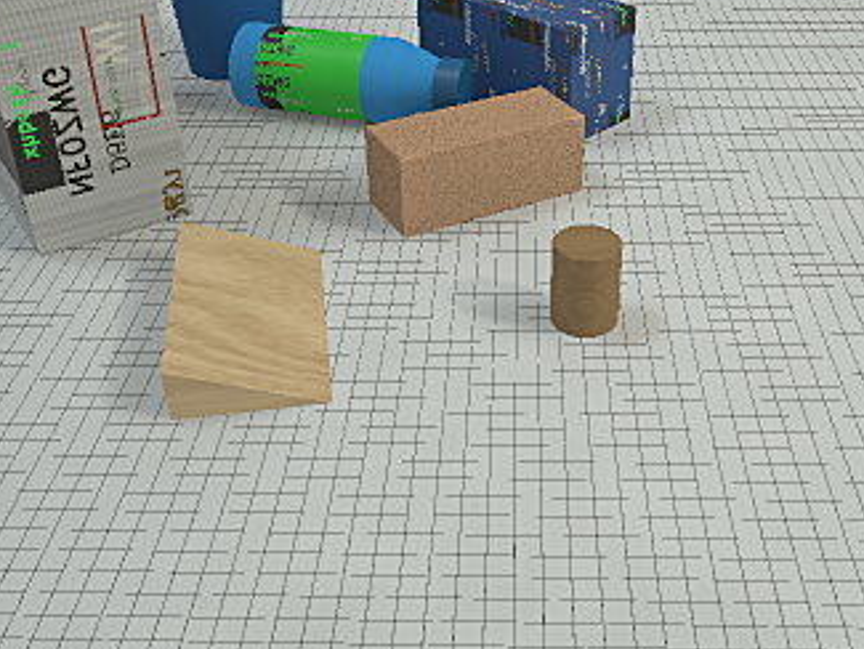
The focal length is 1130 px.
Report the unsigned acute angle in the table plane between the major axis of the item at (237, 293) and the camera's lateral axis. roughly 83 degrees
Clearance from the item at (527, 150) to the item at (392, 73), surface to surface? roughly 3.7 cm
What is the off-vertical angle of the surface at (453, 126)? roughly 90 degrees
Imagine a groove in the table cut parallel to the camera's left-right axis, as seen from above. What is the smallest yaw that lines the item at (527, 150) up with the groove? roughly 26 degrees
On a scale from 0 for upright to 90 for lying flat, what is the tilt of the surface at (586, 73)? roughly 0 degrees
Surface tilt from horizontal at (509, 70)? roughly 90 degrees
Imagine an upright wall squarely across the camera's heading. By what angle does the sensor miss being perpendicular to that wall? roughly 55 degrees
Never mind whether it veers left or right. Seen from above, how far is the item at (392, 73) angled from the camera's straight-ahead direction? roughly 68 degrees
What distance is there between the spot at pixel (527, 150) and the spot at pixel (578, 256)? roughly 10.4 cm
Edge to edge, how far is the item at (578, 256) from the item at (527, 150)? roughly 7.6 cm
